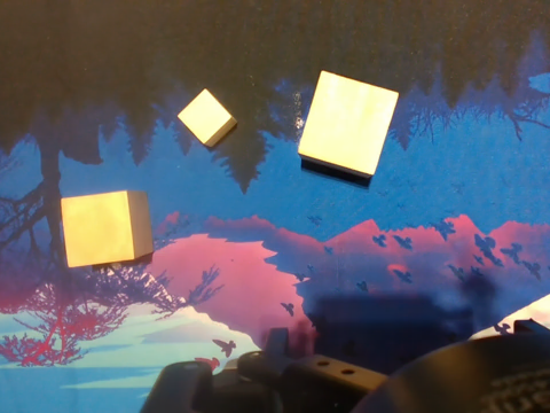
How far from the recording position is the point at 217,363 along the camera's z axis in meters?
0.43

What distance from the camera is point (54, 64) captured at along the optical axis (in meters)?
0.44

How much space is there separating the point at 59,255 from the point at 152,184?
97 mm

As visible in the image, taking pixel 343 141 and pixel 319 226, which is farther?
pixel 319 226

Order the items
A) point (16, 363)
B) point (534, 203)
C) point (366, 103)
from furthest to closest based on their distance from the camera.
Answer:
point (16, 363) > point (534, 203) > point (366, 103)

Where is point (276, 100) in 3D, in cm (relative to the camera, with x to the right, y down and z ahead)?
(0.2, -8.7, 42.5)

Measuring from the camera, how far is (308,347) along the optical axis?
425mm

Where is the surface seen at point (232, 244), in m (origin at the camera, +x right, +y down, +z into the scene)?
(-0.035, 0.032, 0.429)

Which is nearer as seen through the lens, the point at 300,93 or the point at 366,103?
the point at 366,103

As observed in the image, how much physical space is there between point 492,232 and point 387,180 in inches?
3.74

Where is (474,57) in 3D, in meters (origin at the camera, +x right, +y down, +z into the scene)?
(0.162, -0.121, 0.413)

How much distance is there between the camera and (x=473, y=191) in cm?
41.4

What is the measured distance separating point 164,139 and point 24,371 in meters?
0.22

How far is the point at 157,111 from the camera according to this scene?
43.2 cm

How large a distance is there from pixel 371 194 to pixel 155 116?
18.8 centimetres

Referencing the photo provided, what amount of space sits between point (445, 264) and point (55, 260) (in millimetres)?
320

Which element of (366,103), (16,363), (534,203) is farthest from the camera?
(16,363)

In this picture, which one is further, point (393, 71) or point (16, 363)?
point (16, 363)

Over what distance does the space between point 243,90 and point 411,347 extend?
252 millimetres

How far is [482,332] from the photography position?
1.362ft

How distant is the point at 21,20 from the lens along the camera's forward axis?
0.44 meters

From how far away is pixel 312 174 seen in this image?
42.4 centimetres

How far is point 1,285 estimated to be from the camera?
1.458ft
